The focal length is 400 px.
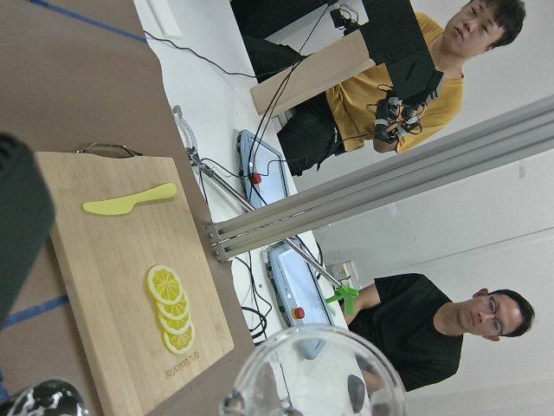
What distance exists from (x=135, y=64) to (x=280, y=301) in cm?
64.0

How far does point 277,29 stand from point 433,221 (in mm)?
1491

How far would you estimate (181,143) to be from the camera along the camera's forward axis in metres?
0.730

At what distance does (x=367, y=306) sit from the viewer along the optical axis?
5.689 ft

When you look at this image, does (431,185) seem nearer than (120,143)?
Yes

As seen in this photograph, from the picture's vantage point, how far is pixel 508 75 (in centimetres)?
211.0

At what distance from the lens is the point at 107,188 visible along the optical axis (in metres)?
0.528

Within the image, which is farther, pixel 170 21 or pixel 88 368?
pixel 170 21

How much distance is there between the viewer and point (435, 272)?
2.407 meters

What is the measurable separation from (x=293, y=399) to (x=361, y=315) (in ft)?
5.392

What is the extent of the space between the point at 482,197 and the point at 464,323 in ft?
3.229

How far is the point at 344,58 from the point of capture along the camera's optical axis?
1195 mm

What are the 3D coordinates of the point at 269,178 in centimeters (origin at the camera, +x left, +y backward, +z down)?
(2.4, -116.7, -8.3)

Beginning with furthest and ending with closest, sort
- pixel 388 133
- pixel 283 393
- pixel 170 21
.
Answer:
pixel 388 133 > pixel 170 21 > pixel 283 393

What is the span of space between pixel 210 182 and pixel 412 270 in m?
1.863

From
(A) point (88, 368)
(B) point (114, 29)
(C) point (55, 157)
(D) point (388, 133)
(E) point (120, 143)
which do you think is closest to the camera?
(A) point (88, 368)

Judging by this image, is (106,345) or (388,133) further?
(388,133)

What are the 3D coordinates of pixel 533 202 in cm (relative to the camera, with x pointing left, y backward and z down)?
(-137.3, -214.5, -2.3)

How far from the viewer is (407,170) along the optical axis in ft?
1.809

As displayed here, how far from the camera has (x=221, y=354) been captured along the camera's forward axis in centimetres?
61.0

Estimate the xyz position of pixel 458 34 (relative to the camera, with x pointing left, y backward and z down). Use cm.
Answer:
(-59.7, -132.3, -57.1)

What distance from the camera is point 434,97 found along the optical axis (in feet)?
3.763

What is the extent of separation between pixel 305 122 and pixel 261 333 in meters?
0.984
